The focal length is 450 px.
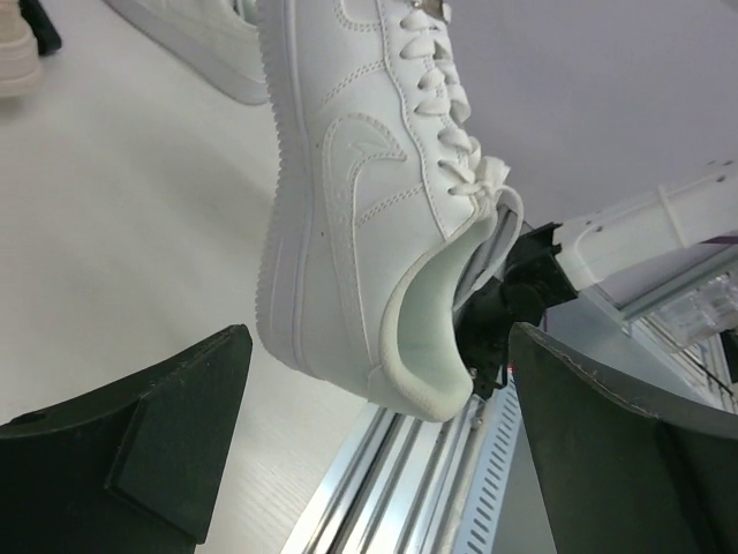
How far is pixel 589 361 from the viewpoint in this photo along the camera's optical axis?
10.7cm

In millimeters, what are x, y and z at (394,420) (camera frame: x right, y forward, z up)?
(19, 435, -138)

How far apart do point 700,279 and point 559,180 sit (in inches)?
11.00

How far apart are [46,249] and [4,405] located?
123mm

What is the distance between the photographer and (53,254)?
1.138 feet

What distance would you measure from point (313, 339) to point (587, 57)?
2.076ft

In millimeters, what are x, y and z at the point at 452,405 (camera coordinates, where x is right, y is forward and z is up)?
(38, 219, -62)

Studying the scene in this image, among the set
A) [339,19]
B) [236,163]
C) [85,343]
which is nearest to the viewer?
[339,19]

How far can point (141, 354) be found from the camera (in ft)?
1.121

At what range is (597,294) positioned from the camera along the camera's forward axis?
31.20 inches

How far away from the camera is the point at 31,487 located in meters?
0.058

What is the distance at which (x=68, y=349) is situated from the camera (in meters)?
0.317

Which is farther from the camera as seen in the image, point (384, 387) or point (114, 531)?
point (384, 387)

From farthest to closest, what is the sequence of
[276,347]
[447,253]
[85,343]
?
[85,343] > [276,347] > [447,253]

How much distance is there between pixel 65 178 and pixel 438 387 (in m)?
0.371

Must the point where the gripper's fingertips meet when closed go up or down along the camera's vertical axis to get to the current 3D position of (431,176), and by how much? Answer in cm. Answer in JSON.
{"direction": "up", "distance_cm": 6.3}

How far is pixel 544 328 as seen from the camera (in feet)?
2.155

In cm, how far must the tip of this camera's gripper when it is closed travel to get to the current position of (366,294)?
5.7

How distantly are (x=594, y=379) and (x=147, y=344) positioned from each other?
0.340 m

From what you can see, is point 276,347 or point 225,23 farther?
point 225,23

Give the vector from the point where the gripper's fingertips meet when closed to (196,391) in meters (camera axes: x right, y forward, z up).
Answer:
(-0.044, -0.041, -0.008)

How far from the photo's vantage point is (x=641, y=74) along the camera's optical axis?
2.050 ft

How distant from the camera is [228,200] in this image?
0.473 meters

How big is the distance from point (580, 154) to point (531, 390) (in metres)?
0.688

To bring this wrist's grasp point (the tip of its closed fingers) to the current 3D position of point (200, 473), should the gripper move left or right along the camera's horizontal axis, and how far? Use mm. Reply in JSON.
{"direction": "left", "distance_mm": 44}

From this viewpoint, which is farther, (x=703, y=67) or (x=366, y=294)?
(x=703, y=67)

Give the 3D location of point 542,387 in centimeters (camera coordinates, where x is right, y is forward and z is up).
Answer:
(4.4, 11.8, -2.9)
